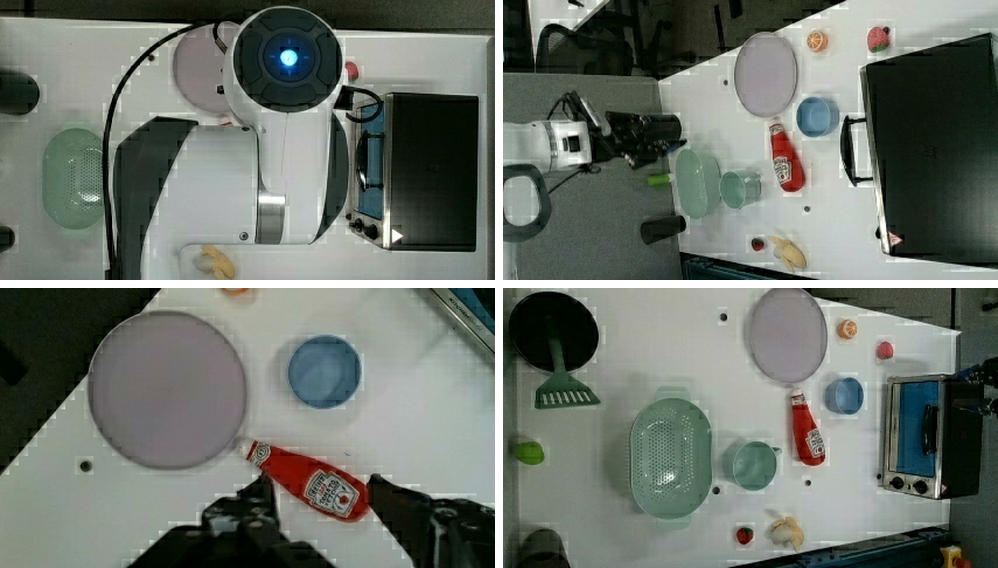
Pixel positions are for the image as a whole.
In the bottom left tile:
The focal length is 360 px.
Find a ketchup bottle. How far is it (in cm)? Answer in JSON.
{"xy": [306, 480], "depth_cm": 54.0}
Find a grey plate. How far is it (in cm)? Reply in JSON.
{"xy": [166, 387], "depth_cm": 56.6}
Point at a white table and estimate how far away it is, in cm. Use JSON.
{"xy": [409, 422], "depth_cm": 59.4}
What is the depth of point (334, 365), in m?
0.577
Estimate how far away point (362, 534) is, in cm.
58.5
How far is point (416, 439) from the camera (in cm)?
59.3
